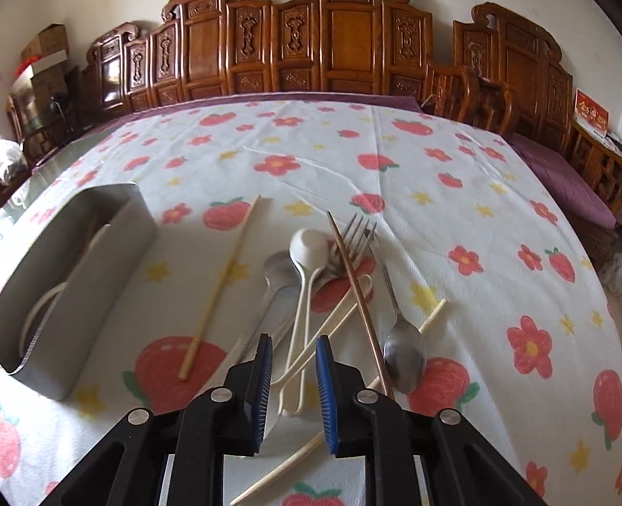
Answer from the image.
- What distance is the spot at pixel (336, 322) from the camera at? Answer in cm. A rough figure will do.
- It's about 18 centimeters away.
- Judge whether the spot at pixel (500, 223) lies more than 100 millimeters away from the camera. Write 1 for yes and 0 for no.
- 1
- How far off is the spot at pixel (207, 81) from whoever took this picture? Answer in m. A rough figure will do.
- Approximately 1.09 meters.
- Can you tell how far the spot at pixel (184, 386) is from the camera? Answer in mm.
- I'd estimate 143 millimeters.
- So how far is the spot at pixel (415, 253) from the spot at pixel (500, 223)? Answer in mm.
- Roughly 138 millimeters.
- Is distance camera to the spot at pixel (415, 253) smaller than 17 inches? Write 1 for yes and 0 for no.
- 1
